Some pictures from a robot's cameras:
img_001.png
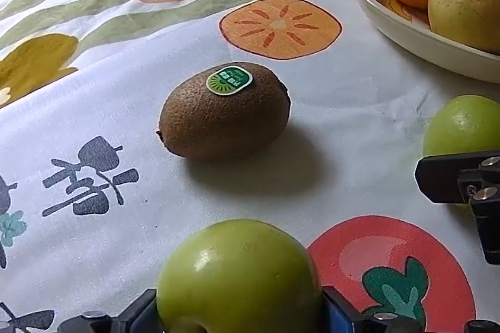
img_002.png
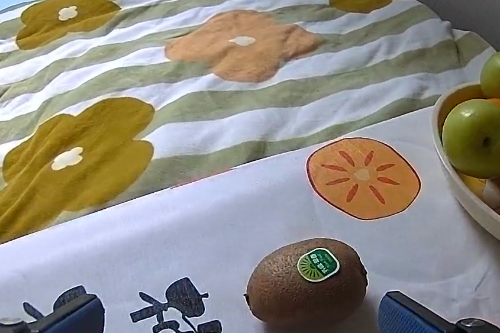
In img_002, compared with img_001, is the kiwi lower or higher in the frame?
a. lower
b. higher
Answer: a
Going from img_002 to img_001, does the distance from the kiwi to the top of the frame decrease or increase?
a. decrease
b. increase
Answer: a
